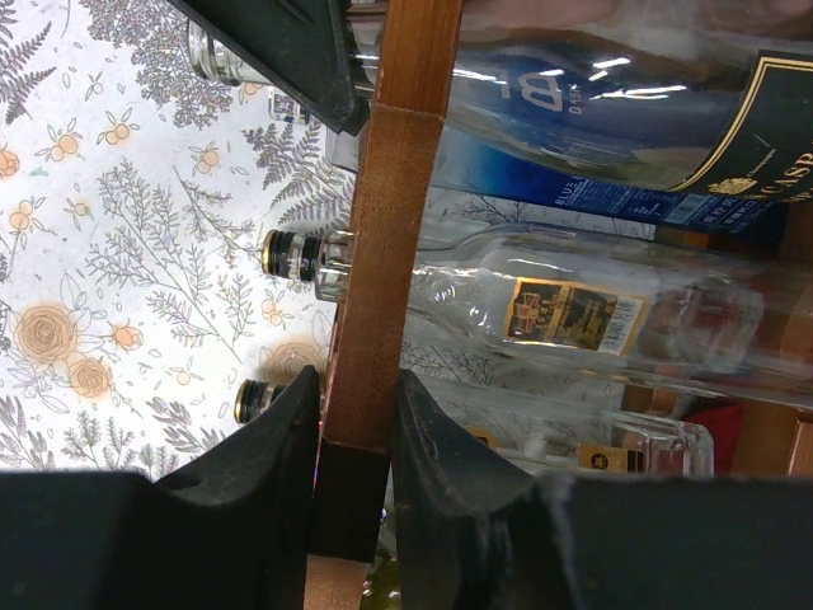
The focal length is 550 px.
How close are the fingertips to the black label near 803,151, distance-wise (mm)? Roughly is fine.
about 183 mm
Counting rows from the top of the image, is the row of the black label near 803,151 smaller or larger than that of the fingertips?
smaller
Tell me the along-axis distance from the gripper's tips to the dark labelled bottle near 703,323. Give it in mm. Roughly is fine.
about 70 mm
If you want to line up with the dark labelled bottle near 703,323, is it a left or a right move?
right
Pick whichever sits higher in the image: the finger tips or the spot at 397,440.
the finger tips
